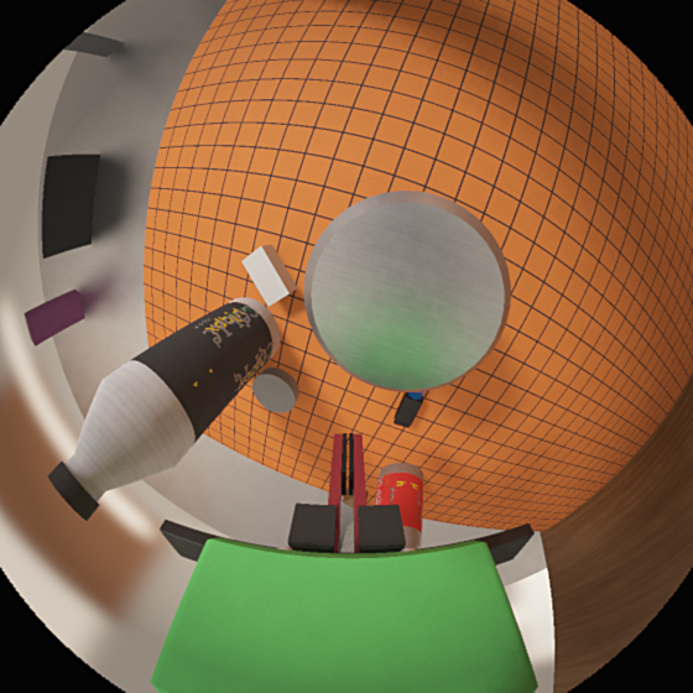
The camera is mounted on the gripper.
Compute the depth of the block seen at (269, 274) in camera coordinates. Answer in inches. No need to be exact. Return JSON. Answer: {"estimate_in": 7}
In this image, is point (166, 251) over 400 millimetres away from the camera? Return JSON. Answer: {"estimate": false}
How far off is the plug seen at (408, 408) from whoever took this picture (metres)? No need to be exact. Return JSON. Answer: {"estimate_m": 0.22}
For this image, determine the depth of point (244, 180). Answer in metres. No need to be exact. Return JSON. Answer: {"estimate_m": 0.17}
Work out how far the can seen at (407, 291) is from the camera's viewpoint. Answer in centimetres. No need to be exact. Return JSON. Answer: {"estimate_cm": 7}
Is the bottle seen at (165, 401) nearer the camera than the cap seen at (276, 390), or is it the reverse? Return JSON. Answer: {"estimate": "bottle"}
